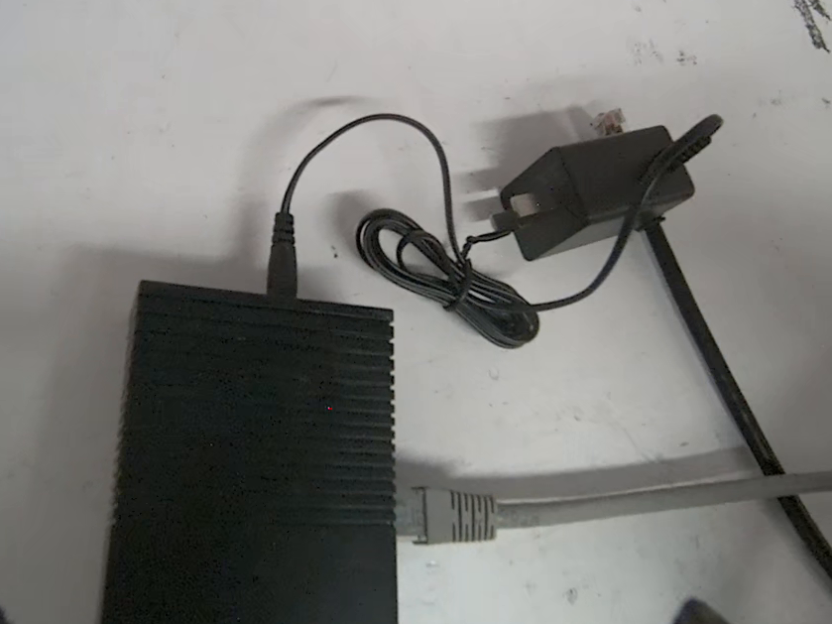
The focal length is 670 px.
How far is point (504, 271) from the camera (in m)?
0.225
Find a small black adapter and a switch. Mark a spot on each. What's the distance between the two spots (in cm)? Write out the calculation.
Small black adapter: pixel (599, 191), depth ≈ 20.5 cm
Switch: pixel (254, 546), depth ≈ 14.8 cm
Offset across the image ≈ 12.5 cm
Depth offset = 20.5 − 14.8 = 5.7 cm
Total distance = √(offset across the image² + depth offset²) = √(12.5² + 5.7²) = 13.7 cm
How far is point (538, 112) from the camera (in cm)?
25.5
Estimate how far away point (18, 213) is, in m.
0.180
